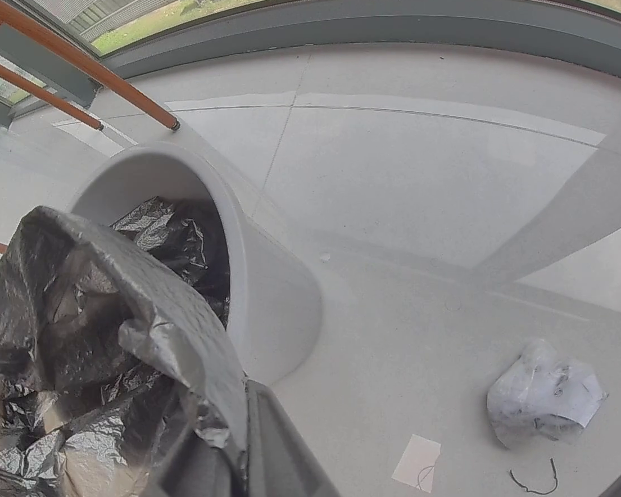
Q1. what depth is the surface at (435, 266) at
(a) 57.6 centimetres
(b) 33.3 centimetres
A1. (b) 33.3 centimetres

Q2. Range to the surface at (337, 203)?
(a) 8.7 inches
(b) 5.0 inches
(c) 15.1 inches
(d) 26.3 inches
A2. (c) 15.1 inches

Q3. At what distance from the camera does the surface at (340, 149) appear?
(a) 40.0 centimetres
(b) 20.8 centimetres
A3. (a) 40.0 centimetres

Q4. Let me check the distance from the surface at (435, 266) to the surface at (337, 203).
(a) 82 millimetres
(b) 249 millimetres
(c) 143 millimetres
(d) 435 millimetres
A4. (c) 143 millimetres

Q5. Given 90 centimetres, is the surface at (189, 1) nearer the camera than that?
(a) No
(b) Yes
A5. (b) Yes

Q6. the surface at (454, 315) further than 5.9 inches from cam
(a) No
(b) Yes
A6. (b) Yes

